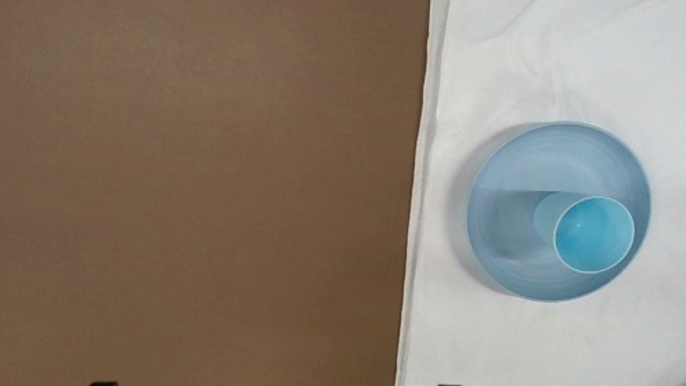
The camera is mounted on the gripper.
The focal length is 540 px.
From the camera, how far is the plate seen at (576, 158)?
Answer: 584 mm
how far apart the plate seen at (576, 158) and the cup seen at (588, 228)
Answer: 78 mm
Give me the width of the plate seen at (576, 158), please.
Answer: 198 mm
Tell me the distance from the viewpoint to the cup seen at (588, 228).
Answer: 569 mm
